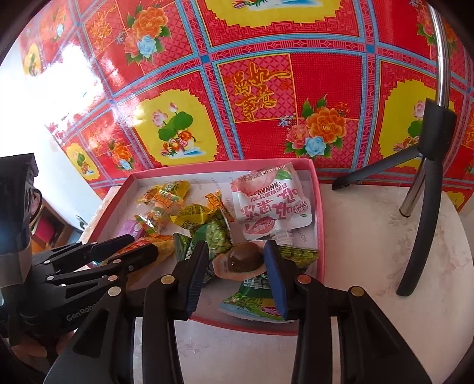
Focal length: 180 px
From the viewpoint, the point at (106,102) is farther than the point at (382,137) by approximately 4.0 centimeters.
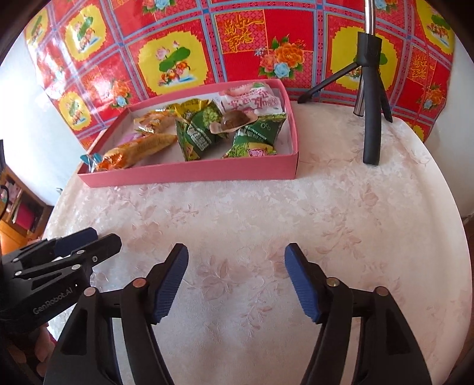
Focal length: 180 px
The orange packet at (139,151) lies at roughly 16.6 centimeters from the camera.
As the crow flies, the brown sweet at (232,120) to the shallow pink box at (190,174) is 6.6 centimeters.
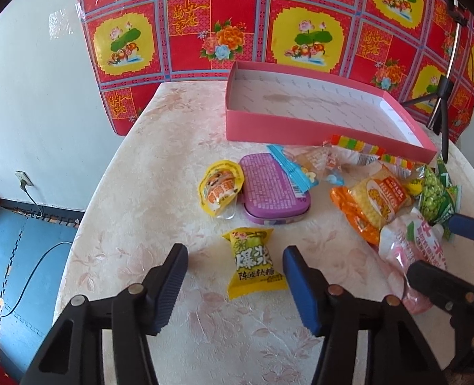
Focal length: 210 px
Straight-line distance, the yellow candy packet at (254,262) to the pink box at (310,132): 13.0 centimeters.
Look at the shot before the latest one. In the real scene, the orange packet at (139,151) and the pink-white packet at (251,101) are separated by 14.0 centimeters, point to point.
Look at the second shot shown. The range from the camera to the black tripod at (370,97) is 13.4 centimeters.
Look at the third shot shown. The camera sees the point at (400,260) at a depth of 10.2 centimeters.
